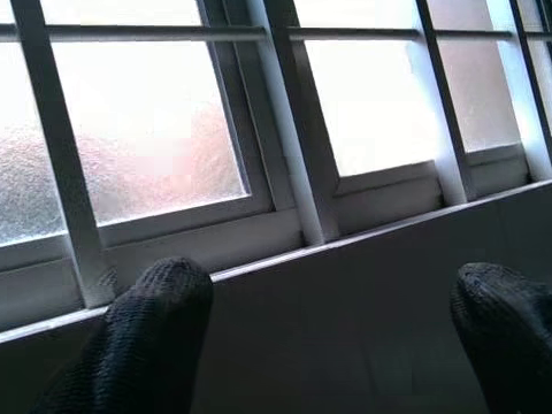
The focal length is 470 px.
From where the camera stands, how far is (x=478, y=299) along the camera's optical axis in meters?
0.085

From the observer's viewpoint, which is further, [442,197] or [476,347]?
[442,197]

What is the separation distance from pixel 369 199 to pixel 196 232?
18.5cm

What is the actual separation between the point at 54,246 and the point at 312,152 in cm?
22.9

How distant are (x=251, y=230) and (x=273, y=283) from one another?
0.097 metres

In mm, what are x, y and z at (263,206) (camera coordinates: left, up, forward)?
(11, 0, 431)

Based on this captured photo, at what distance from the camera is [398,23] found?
1.794 feet

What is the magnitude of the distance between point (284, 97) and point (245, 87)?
40mm

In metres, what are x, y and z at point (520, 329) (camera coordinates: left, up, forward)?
(-0.039, -0.019, 0.071)

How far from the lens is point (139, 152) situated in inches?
15.64

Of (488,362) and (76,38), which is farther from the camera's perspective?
(76,38)

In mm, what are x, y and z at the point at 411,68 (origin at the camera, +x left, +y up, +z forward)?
(-159, 163, 549)

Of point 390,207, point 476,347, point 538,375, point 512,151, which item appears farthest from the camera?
point 512,151

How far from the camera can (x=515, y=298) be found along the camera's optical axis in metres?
0.076

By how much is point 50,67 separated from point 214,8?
0.167 meters

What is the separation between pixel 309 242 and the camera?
43.5cm

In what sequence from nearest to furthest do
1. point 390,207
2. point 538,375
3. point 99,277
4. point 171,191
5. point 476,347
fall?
1. point 538,375
2. point 476,347
3. point 99,277
4. point 171,191
5. point 390,207

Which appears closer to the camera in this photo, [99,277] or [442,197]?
[99,277]

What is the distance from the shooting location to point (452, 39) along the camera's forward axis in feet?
1.836

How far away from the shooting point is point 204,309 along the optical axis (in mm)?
95

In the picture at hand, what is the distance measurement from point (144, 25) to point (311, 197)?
20.1cm

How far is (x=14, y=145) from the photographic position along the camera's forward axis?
35.9 cm

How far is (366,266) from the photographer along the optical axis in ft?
1.195
